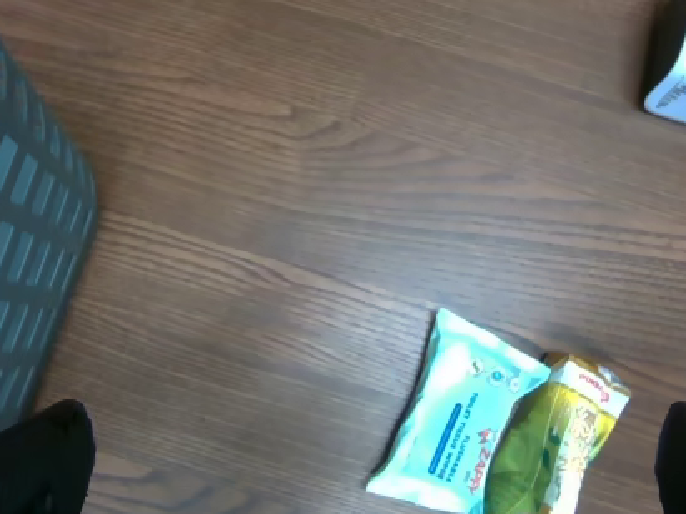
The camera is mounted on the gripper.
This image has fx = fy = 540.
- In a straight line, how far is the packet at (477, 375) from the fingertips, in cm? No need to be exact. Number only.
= 29
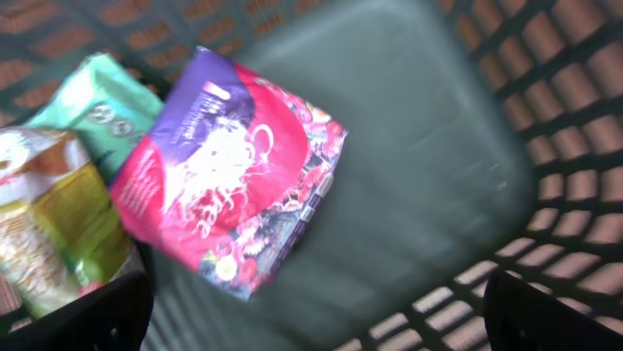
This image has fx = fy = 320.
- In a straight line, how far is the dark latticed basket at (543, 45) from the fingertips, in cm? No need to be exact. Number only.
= 21
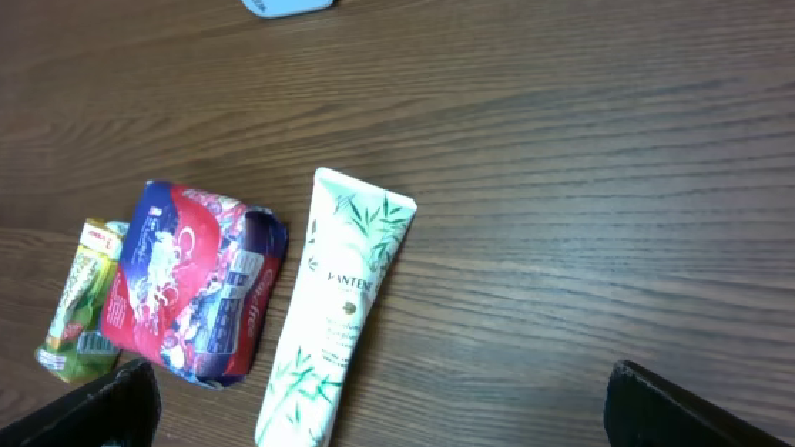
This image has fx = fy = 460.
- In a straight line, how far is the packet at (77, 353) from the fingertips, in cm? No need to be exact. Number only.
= 39
